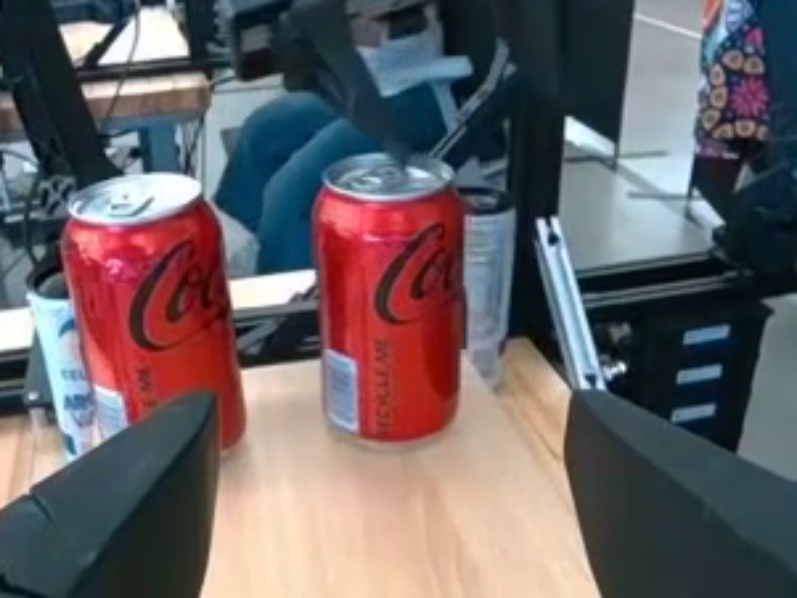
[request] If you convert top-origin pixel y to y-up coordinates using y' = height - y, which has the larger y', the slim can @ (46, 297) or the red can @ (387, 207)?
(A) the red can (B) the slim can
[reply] A
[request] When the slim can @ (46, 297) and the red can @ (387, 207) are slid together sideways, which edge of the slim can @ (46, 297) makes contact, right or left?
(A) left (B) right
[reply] B
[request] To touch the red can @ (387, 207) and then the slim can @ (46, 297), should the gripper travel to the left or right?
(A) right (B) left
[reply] B
